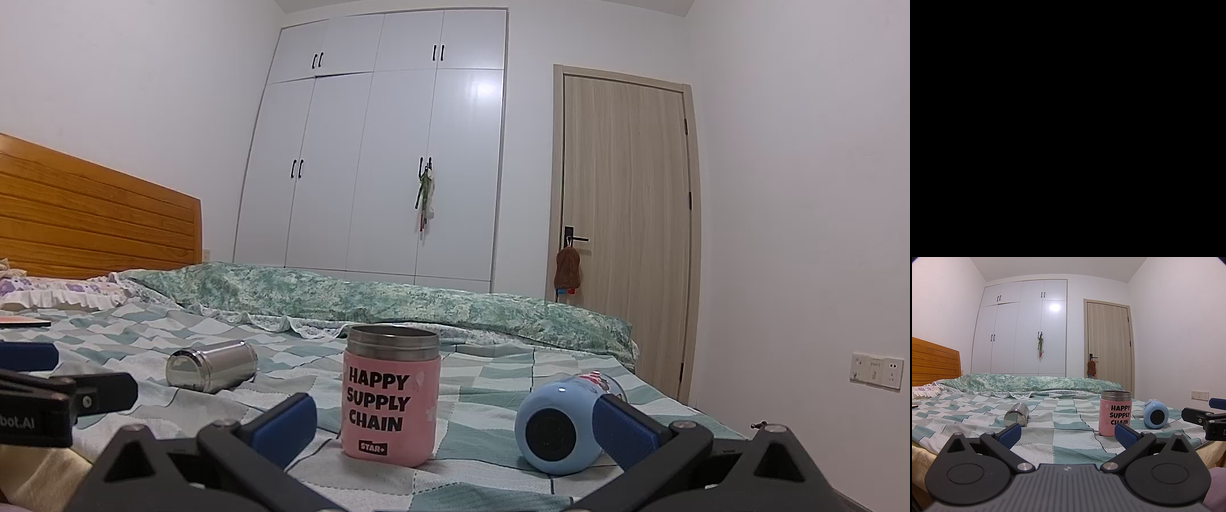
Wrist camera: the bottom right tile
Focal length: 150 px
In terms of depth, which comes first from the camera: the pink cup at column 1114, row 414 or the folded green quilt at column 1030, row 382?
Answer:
The pink cup
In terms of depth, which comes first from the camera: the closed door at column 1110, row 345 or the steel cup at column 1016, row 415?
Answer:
The steel cup
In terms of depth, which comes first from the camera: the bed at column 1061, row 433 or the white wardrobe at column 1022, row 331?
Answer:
The bed
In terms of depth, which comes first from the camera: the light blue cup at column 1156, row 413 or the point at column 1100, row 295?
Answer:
The light blue cup at column 1156, row 413
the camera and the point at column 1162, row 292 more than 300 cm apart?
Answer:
No
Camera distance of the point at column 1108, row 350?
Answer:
2.430 m
